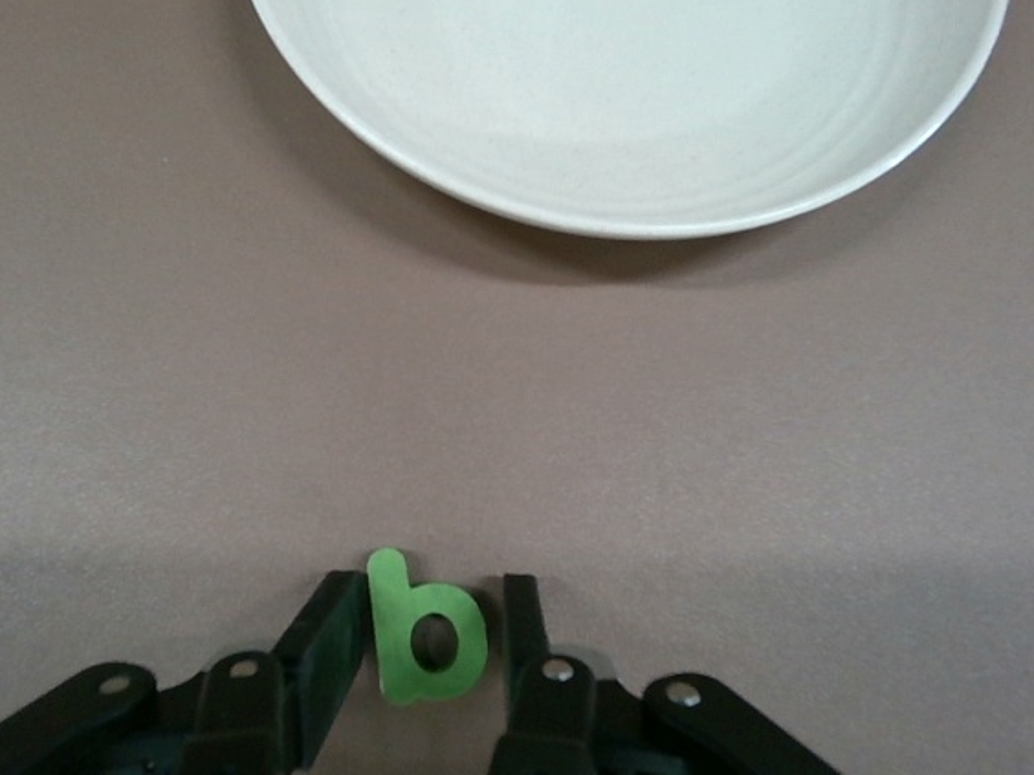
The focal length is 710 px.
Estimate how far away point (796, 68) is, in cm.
19.5
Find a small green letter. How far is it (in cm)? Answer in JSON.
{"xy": [400, 603], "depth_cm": 15.2}
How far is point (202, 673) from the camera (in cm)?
14.4
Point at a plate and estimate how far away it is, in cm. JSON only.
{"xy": [637, 81], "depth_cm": 19.4}
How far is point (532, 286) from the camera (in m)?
0.18
